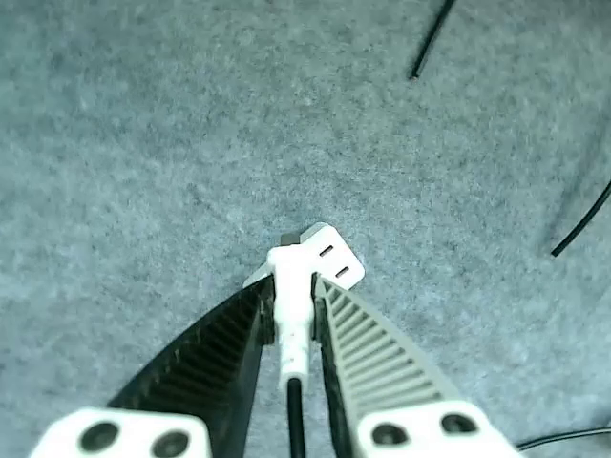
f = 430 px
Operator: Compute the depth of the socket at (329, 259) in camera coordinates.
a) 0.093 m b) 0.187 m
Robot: b) 0.187 m
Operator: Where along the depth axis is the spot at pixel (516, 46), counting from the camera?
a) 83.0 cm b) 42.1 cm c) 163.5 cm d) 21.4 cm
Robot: d) 21.4 cm
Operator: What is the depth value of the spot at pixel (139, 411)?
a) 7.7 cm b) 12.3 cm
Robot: a) 7.7 cm
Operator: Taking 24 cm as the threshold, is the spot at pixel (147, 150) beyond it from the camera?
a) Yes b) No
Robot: b) No
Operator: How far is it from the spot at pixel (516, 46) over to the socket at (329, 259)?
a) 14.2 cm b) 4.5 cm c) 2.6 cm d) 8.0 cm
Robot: a) 14.2 cm
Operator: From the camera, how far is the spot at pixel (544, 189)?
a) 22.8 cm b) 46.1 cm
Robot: a) 22.8 cm
